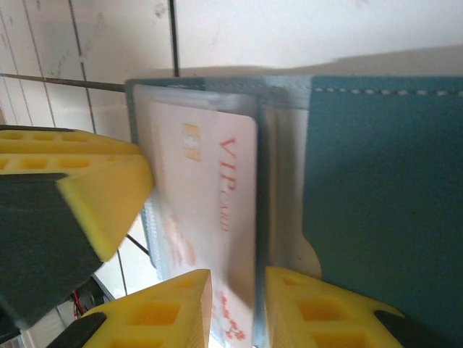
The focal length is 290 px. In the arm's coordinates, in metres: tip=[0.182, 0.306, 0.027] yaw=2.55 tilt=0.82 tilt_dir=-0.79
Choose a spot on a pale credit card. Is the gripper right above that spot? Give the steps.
Pale credit card: pixel (205, 148)
Where the gripper would land: (238, 282)
Error right in the image ≈ -0.012 m
Error up in the image ≈ 0.043 m
Image right, in the arm's axes = (cos(yaw), sin(yaw)) = (cos(2.55), sin(2.55)) = (-0.830, 0.558)
Image up, in the arm's axes = (-sin(yaw), cos(yaw)) = (-0.558, -0.830)
Move = error right · image right + error up · image up = -0.012 · (-0.830, 0.558) + 0.043 · (-0.558, -0.830) = (-0.014, -0.042) m
Goal = tip + move = (0.182, 0.306) + (-0.014, -0.042) = (0.168, 0.264) m
Distance to move = √((-0.014)² + (-0.042)²) = 0.044 m
Lined up (within 0.02 m)? 0.044 ≥ 0.02, so no
